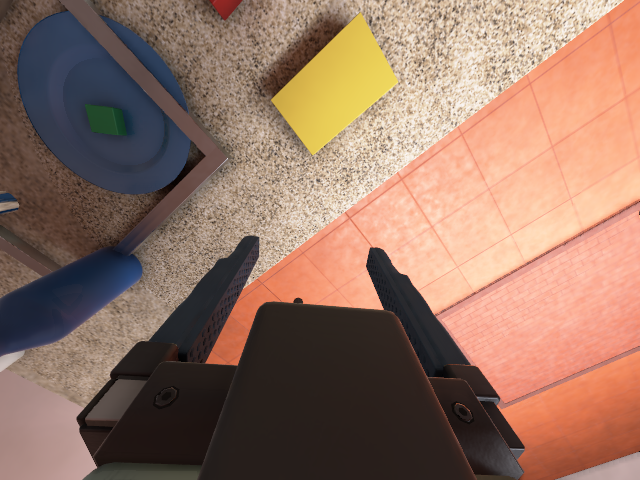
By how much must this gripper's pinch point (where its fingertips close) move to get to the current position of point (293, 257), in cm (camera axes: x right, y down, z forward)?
(-18.3, 11.5, 141.6)

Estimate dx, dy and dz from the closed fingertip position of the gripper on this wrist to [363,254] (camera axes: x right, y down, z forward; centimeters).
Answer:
(31.1, 9.4, 141.8)

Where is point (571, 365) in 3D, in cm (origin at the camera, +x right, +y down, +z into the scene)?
(230.0, 114.8, 205.5)

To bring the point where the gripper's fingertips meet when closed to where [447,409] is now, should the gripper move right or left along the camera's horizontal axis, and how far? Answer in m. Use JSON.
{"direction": "right", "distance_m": 0.034}

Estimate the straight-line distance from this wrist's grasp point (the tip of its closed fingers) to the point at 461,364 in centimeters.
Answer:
11.1

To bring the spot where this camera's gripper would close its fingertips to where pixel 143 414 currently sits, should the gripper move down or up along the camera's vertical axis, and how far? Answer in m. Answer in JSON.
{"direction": "down", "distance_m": 0.026}

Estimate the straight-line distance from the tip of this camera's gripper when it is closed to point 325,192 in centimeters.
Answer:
32.6

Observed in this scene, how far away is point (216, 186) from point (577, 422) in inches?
163.23

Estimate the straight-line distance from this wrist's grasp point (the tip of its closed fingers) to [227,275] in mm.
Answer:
71

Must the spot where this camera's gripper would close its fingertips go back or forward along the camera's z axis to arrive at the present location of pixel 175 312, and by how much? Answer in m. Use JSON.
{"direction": "back", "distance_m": 0.083}

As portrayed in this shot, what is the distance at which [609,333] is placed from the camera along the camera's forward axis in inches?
75.19

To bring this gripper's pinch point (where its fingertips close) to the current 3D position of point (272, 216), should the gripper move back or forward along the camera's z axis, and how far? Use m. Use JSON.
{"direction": "forward", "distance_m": 0.324}

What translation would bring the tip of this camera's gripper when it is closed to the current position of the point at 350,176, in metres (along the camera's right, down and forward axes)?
(0.067, -0.140, 0.295)

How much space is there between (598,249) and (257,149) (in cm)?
240.6

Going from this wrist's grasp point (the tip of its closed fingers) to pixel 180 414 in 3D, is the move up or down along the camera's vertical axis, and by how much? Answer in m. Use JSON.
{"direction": "down", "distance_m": 0.027}

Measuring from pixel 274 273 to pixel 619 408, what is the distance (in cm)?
384.5

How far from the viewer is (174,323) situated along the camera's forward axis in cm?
8.0

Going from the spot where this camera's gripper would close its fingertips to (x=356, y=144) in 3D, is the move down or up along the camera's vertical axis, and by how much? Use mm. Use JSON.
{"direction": "up", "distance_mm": 196}

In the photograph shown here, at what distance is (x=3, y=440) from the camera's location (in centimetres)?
103.0

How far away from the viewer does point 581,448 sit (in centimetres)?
263.3
